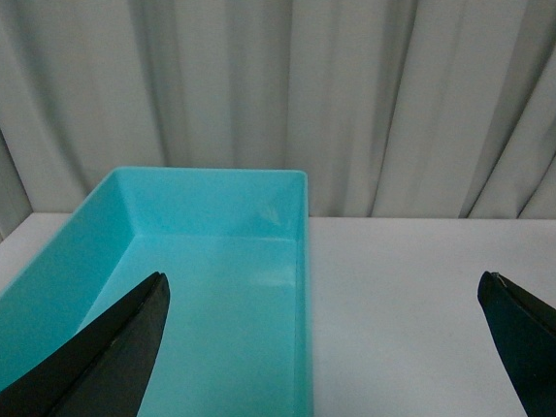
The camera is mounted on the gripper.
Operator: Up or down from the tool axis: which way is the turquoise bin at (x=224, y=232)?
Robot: Down.
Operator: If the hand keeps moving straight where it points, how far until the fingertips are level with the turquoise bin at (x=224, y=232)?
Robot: Approximately 35.6 cm.
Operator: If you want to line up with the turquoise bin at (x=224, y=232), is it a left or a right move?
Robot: Left.
